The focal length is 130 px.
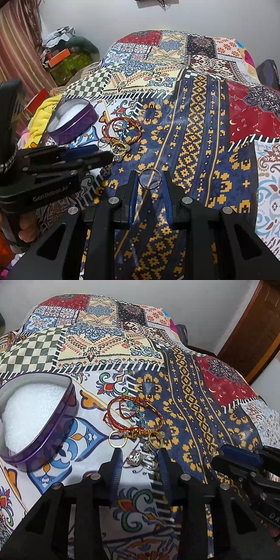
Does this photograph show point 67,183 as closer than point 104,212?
No

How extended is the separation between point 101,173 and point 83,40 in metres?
1.739

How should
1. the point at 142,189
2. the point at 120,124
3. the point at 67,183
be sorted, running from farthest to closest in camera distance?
the point at 120,124 → the point at 142,189 → the point at 67,183

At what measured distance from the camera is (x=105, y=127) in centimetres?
21.6

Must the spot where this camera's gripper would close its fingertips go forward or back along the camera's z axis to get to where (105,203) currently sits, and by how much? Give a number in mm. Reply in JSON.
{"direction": "back", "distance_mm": 56}

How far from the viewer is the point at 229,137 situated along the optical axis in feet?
0.477

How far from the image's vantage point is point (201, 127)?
181 millimetres

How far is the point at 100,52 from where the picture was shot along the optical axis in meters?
1.442

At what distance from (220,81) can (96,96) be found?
0.271 m

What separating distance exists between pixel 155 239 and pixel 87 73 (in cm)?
118.3

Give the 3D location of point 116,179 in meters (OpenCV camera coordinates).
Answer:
(-0.029, 0.049, 0.158)

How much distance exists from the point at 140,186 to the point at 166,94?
5.99 inches

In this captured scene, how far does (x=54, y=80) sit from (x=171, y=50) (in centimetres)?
168.6

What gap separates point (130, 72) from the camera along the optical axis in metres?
0.277

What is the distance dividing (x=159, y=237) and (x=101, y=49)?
6.207 ft

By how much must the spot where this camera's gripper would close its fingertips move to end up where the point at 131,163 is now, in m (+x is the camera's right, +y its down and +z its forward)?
(-0.020, -0.009, 0.040)

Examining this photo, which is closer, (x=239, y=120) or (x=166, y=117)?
(x=239, y=120)

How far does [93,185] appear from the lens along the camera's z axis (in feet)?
0.524

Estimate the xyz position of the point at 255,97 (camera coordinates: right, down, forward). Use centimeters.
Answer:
(19.5, -7.5, 15.5)

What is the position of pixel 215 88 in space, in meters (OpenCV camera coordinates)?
(0.128, -0.089, 0.190)

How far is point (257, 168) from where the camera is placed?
0.083m

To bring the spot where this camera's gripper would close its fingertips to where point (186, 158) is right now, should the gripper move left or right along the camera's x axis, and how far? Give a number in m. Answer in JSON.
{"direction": "right", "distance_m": 0.050}

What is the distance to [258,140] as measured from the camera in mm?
103

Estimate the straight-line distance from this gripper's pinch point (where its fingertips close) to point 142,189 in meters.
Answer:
0.024

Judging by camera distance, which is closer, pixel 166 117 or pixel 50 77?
pixel 166 117

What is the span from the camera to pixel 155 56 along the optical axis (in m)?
0.497

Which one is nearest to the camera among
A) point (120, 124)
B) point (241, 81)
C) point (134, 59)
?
point (120, 124)
